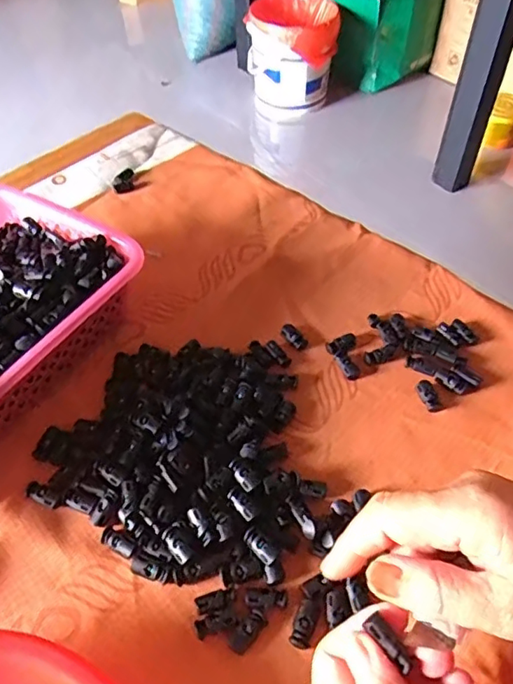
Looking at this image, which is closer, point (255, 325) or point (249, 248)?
point (255, 325)

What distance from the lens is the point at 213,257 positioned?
0.589m

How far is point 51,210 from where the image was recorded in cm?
52.2

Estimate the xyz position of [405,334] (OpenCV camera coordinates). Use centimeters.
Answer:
(13.6, -0.7, 50.0)

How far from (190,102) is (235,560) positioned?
1983mm

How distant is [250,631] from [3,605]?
16.5 cm

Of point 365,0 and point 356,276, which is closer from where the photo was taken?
point 356,276

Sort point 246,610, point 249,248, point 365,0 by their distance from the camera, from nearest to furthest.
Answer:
point 246,610
point 249,248
point 365,0

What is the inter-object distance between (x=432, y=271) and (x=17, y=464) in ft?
1.386

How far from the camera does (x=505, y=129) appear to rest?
158.4 centimetres

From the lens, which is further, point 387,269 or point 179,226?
point 179,226

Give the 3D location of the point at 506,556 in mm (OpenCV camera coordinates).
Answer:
(106, 91, 233)

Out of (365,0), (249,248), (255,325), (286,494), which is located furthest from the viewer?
(365,0)

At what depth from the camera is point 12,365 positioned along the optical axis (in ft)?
1.311

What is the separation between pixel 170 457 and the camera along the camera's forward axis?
402 millimetres

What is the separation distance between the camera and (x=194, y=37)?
1864 millimetres

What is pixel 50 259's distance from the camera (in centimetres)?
46.6

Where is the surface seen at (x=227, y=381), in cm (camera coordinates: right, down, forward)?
(-2.4, 3.3, 45.4)

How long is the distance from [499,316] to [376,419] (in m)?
0.172

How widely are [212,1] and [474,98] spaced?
1.033m

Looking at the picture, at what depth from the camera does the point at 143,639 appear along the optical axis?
0.352 meters

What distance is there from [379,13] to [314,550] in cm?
168.5

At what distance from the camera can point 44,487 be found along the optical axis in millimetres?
413
